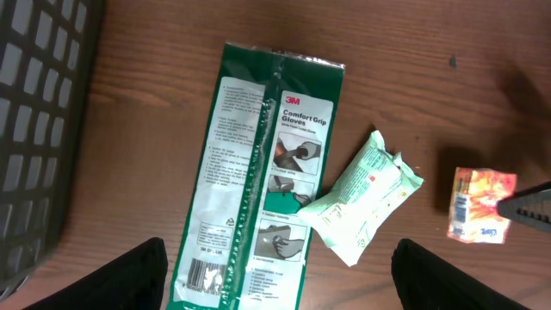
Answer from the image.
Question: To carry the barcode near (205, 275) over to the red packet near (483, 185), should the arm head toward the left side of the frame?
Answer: No.

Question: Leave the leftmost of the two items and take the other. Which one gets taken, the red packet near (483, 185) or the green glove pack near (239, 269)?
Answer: The red packet.

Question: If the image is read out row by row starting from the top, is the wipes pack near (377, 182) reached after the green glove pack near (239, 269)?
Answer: No.

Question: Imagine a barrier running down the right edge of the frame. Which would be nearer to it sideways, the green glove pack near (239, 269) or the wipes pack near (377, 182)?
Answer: The wipes pack.

